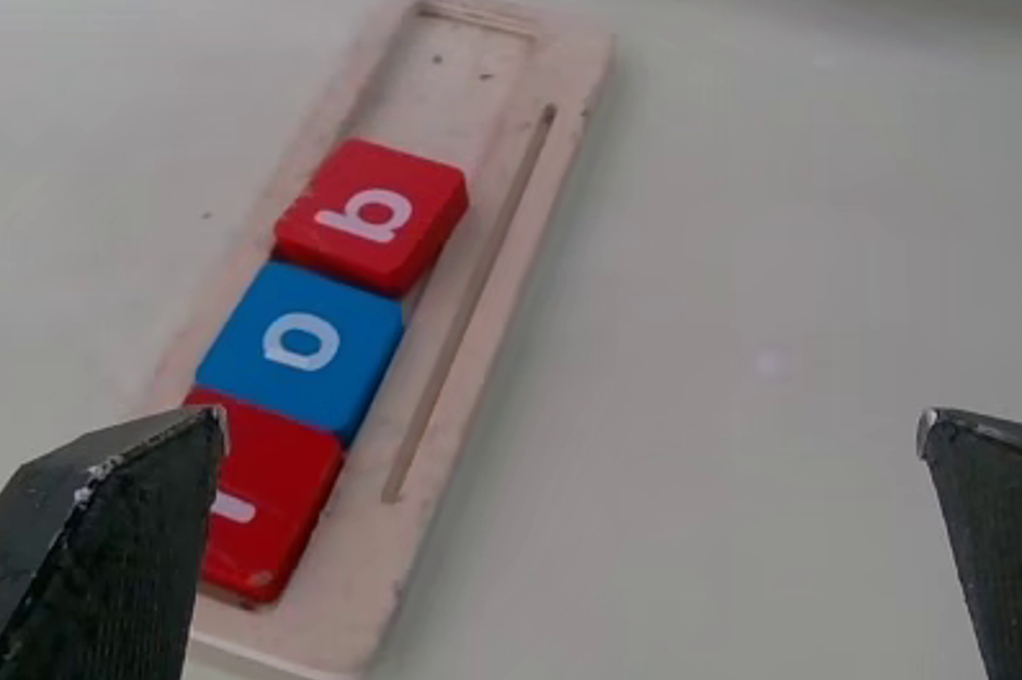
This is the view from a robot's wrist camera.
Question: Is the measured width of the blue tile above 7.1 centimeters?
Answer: no

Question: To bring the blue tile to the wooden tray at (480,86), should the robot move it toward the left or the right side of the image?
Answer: right

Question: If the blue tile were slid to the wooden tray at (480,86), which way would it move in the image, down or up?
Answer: up

